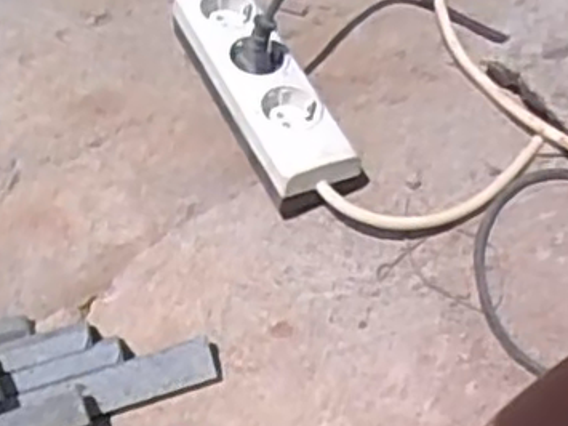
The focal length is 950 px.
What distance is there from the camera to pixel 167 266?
634mm

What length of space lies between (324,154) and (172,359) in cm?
16.3

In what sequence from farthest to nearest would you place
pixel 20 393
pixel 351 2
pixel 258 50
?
pixel 351 2
pixel 258 50
pixel 20 393

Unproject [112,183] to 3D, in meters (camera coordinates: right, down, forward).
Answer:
(-0.121, -0.021, 0.671)

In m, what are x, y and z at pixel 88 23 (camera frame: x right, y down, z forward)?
(-0.156, -0.152, 0.763)

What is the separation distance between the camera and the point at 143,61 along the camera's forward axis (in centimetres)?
73.9

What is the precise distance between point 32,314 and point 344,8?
337mm

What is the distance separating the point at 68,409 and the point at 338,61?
1.088ft

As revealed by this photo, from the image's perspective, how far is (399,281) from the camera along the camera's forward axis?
61.9 centimetres

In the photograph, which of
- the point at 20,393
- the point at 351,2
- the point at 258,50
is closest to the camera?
the point at 20,393

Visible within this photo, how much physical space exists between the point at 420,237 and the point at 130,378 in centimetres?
20.8

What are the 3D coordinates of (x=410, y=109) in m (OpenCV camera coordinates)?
(0.092, -0.075, 0.690)

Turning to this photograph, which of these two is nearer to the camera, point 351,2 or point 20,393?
point 20,393

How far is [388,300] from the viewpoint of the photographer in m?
0.612

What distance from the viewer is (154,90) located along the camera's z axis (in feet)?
2.343

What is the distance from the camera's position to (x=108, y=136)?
27.37 inches

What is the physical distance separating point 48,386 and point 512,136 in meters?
0.352

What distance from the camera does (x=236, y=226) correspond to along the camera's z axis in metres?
0.649

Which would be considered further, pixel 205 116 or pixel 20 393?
pixel 205 116

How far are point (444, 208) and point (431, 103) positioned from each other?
9.0cm

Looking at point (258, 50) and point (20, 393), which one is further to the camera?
point (258, 50)

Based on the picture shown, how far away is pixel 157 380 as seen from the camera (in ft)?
1.892

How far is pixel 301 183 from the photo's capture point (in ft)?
2.026
